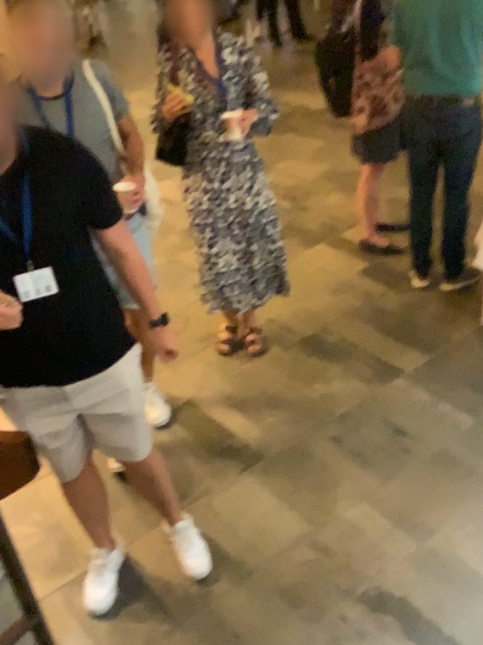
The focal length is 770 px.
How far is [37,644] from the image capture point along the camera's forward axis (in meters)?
2.26

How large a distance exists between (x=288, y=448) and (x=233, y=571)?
650 millimetres

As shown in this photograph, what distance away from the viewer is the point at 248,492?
2.98m

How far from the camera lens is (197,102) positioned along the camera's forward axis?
331 centimetres

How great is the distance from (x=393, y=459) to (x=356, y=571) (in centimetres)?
57

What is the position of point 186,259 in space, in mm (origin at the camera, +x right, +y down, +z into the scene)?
(-351, -404, 4948)

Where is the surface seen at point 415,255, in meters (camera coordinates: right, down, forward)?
(0.93, -0.36, 4.08)

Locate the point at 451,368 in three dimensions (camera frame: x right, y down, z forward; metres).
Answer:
(0.95, 0.21, 3.43)

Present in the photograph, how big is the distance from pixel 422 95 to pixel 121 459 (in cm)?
233

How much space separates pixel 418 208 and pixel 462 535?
1879 mm

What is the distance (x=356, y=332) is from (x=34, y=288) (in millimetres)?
2111

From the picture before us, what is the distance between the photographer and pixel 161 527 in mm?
2809

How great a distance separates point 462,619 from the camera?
2.36m

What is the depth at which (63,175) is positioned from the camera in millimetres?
1945

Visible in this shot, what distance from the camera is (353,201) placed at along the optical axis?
16.3 feet

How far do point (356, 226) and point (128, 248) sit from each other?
265cm

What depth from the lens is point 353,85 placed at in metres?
3.96

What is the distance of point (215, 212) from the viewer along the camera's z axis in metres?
3.50
